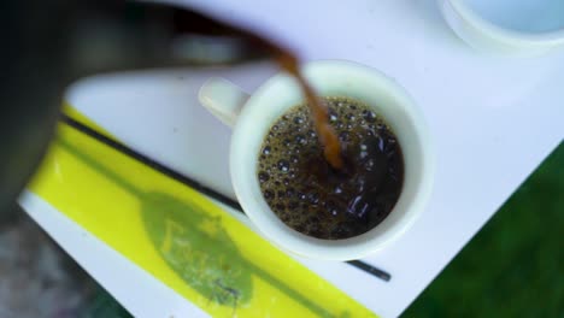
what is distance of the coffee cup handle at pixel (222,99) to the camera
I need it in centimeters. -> 42.0 centimeters
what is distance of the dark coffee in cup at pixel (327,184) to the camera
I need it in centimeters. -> 44.6 centimeters
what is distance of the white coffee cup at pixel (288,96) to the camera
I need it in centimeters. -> 43.2 centimeters
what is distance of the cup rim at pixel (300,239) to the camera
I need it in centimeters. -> 40.8 centimeters
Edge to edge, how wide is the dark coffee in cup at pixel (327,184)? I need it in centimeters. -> 6.5 centimeters
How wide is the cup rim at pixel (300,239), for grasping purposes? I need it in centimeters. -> 8.2 centimeters
